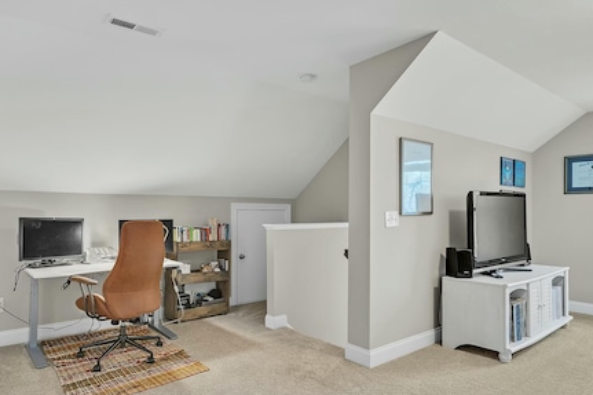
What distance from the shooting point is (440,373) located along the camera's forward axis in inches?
119

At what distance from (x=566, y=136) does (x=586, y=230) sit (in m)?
1.11

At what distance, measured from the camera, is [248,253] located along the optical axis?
5161 mm

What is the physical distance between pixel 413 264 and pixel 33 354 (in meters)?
3.17

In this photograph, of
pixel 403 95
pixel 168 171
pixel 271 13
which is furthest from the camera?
pixel 168 171

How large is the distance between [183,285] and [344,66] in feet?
9.27

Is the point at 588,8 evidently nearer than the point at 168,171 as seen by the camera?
Yes

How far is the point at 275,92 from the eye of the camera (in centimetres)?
400

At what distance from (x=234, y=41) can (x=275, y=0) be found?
2.07 feet

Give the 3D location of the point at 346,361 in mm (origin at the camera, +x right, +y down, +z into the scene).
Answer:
(378, 1280, 3192)

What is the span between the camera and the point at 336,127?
495cm

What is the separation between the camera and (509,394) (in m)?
2.72

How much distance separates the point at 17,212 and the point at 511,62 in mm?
4329

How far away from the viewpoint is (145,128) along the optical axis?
11.9 ft

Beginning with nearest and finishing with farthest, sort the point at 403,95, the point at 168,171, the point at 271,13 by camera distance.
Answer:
the point at 271,13 < the point at 403,95 < the point at 168,171

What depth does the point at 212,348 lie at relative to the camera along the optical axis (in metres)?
3.43

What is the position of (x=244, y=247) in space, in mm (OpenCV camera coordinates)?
(-672, 631, 5146)

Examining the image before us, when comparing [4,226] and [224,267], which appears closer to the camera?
[4,226]

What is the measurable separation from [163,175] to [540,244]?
15.0 ft

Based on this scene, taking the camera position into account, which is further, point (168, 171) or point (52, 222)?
point (168, 171)

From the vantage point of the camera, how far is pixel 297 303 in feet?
14.0

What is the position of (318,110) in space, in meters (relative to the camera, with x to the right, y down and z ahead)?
(0.22, -0.93, 4.53)

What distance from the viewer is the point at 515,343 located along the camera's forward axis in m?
3.42
